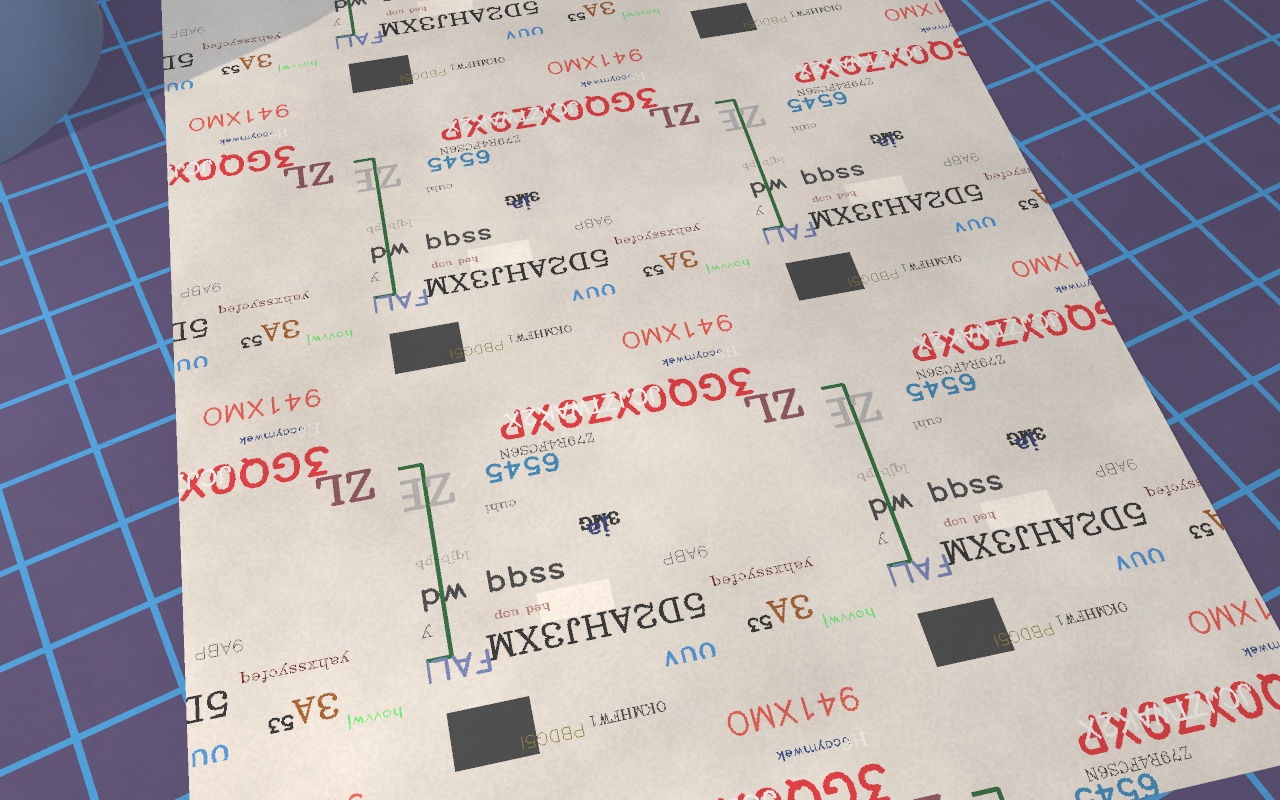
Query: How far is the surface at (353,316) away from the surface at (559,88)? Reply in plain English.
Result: About 8.9 cm apart.
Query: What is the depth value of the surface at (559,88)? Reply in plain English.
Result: 36.2 cm from the camera.
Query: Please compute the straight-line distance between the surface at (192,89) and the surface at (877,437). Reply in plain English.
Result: I get 20.2 cm.
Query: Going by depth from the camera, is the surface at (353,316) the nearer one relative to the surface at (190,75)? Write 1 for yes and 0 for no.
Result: 1
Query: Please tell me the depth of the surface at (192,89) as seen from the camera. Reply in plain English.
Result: The depth is 36.3 cm.
